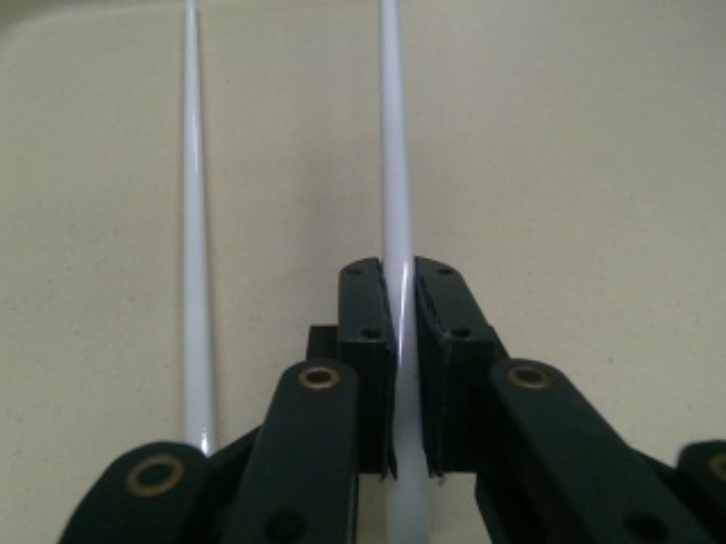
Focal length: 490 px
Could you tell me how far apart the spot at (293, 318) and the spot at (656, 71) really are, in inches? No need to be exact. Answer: About 7 in
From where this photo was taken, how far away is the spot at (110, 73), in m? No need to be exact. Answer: About 0.16 m
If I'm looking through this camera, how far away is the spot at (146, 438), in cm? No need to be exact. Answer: About 10 cm
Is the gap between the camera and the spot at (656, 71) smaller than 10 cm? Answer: Nope
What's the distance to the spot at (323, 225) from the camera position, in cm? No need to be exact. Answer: About 14 cm
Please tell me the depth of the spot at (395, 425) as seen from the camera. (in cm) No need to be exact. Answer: About 9 cm
